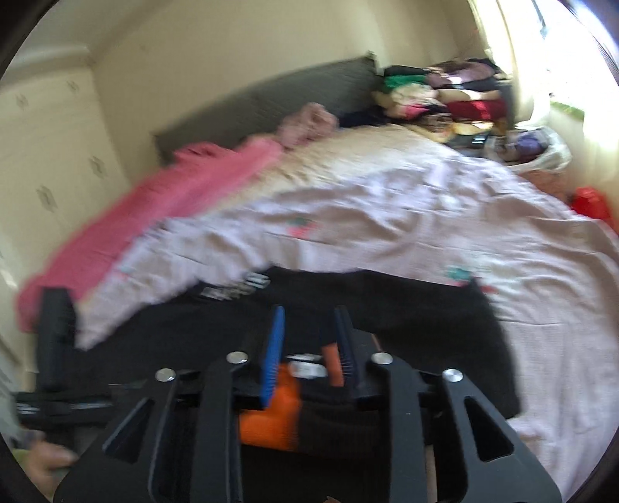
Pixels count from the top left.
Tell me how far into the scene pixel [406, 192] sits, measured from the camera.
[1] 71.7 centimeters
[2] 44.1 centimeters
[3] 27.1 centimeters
2

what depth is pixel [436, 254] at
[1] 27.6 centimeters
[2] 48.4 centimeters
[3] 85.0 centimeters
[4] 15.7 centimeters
1

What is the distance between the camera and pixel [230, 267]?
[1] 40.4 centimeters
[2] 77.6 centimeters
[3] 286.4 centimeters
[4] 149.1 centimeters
1

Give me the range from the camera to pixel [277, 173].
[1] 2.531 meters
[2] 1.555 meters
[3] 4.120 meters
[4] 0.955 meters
4

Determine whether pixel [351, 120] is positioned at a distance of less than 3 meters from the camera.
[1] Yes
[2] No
1

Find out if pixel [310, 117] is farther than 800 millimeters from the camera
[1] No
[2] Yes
2

